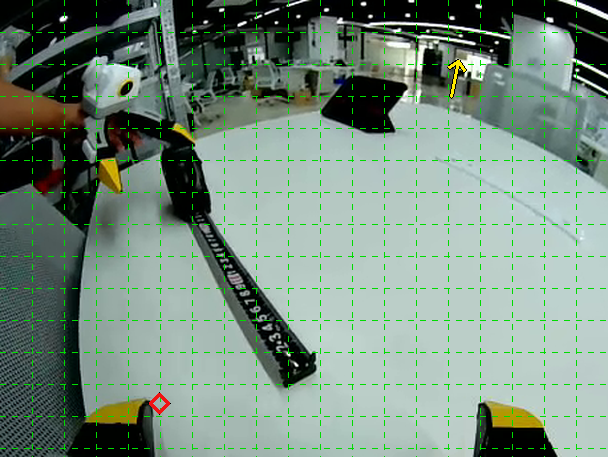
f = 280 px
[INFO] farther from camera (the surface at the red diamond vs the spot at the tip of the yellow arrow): the spot at the tip of the yellow arrow
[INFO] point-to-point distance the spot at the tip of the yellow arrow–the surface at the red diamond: 6.51 m
